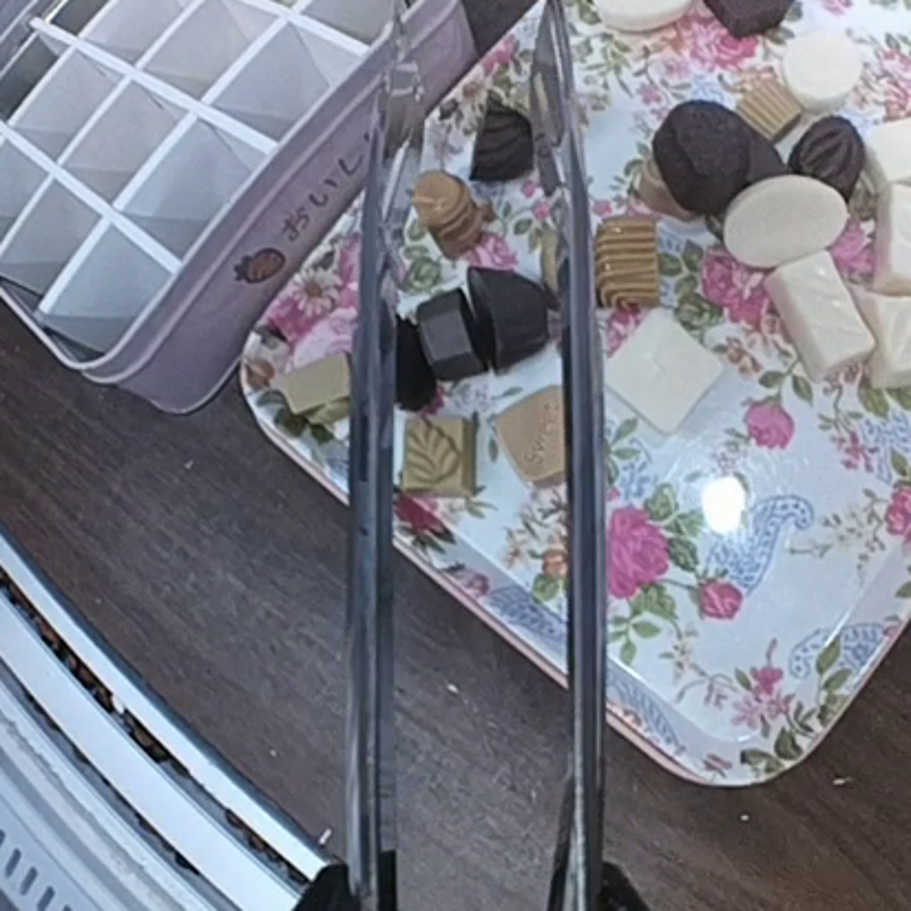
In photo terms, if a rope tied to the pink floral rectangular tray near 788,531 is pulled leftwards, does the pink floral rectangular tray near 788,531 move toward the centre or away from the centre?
toward the centre
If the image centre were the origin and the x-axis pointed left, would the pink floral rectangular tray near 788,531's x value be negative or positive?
negative
